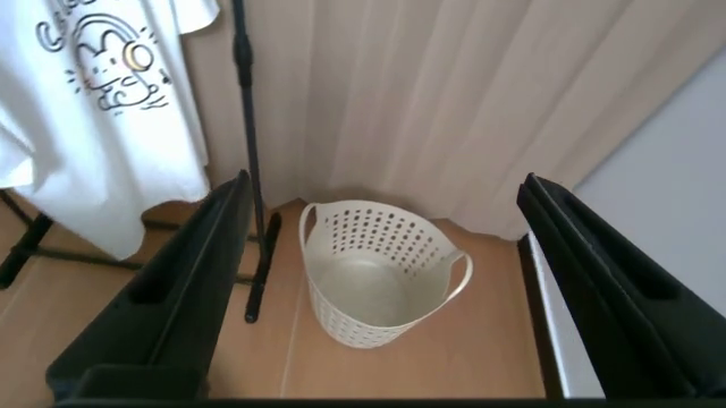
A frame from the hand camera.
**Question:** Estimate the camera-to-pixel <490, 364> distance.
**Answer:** 121.2 centimeters

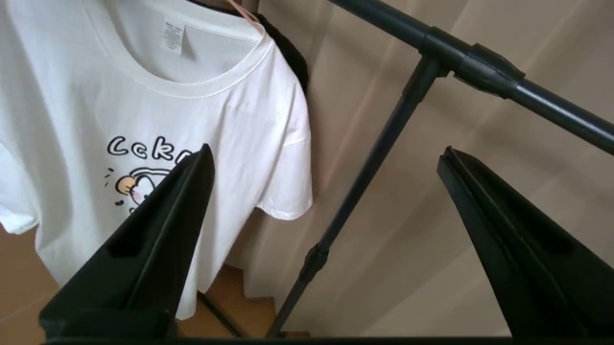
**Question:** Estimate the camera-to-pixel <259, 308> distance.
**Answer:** 124.3 centimeters

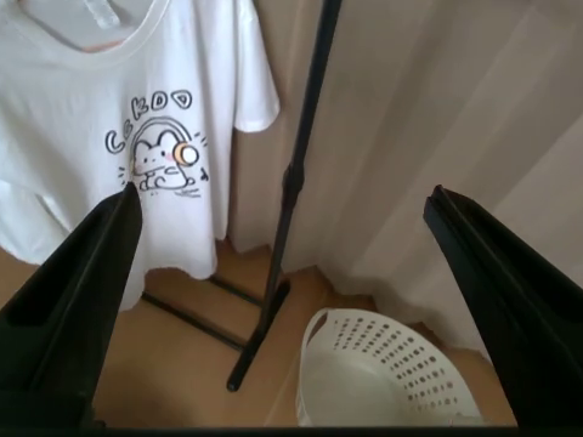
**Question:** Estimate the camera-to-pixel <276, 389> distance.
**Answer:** 120.8 centimeters

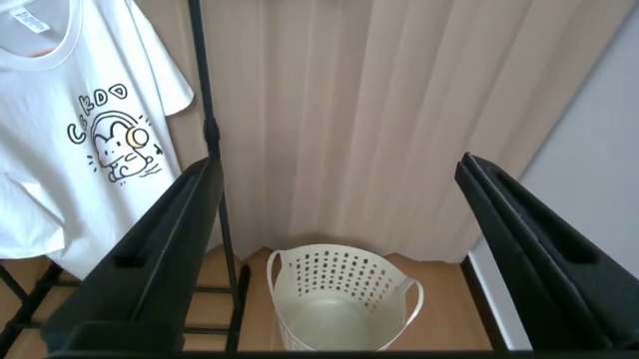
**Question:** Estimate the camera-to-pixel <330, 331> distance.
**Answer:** 115.8 centimeters

